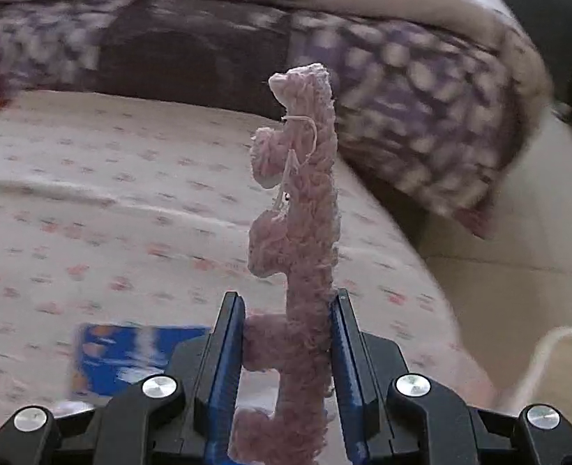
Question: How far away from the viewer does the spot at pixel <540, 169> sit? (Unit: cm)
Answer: 89.4cm

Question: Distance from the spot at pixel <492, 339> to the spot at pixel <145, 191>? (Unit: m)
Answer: 0.537m

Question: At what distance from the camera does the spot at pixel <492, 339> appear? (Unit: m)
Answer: 0.596m

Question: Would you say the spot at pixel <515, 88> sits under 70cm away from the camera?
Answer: yes

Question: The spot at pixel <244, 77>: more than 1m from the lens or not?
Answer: no

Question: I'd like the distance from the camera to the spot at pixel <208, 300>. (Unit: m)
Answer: 0.323m

